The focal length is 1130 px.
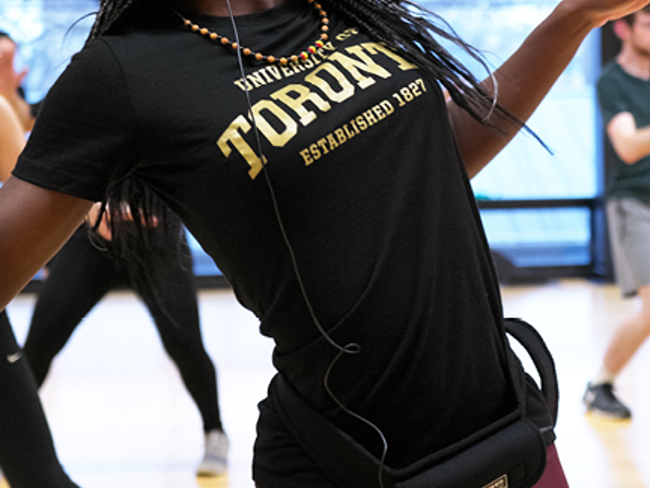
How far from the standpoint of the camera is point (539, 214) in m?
9.39

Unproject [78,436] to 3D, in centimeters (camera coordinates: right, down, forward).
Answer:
(-97, 75, 442)

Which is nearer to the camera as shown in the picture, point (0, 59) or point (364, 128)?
point (364, 128)

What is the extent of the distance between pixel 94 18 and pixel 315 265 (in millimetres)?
447

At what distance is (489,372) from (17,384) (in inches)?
57.0

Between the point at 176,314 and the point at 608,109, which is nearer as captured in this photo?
the point at 176,314

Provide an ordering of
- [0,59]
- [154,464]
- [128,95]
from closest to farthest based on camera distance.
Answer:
[128,95], [0,59], [154,464]

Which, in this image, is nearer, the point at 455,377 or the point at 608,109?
the point at 455,377

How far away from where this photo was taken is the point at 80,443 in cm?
432

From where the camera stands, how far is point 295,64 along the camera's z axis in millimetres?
1204

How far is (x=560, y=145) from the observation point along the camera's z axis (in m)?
9.43

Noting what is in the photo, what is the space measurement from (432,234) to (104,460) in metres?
3.16

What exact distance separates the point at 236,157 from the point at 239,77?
0.09 metres

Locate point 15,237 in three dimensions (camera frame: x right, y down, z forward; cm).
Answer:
(-31, -1, 111)

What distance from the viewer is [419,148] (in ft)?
3.96

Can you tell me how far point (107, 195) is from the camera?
1.20 metres

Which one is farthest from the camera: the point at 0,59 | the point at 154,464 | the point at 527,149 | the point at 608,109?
the point at 527,149

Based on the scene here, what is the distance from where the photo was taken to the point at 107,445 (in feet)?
14.1

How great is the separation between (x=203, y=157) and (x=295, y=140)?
0.09m

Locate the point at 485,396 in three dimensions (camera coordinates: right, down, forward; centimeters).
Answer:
(16, 16, 123)

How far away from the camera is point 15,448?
2.41m

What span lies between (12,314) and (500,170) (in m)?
4.12

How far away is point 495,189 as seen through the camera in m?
9.35
